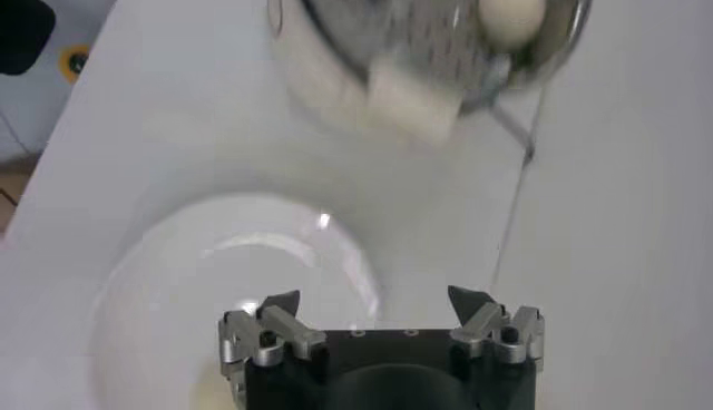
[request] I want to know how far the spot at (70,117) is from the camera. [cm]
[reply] Approximately 36.4 cm.
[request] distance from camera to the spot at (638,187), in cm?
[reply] Approximately 43.7 cm.
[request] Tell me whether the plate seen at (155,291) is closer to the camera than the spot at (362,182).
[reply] Yes.
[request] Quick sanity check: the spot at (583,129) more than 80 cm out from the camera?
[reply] No.
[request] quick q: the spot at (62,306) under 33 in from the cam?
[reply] Yes.
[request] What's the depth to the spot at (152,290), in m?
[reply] Approximately 0.383 m.
